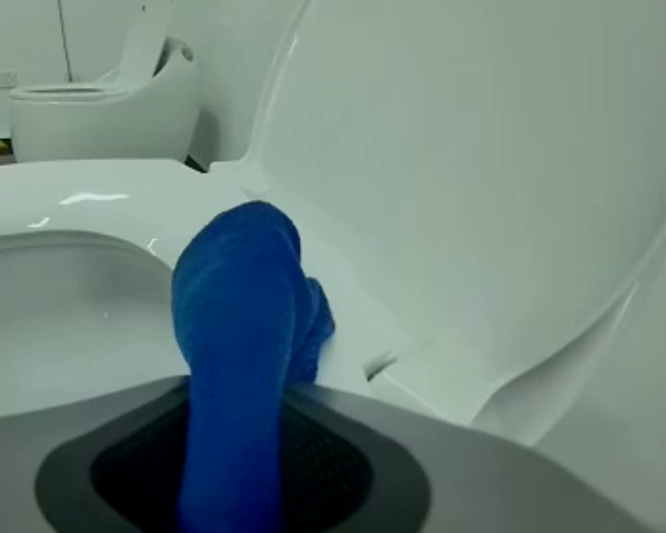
(1) Please report the distance between the lens and the point at column 258, row 274.
Solution: Approx. 96 millimeters
(2) Find which of the blue cloth near column 243, row 318 and the point at column 412, row 216 lies farther from the camera.
Solution: The point at column 412, row 216
(3) Along the viewing direction, how far away is the point at column 324, row 176?
Solution: Approx. 265 millimeters
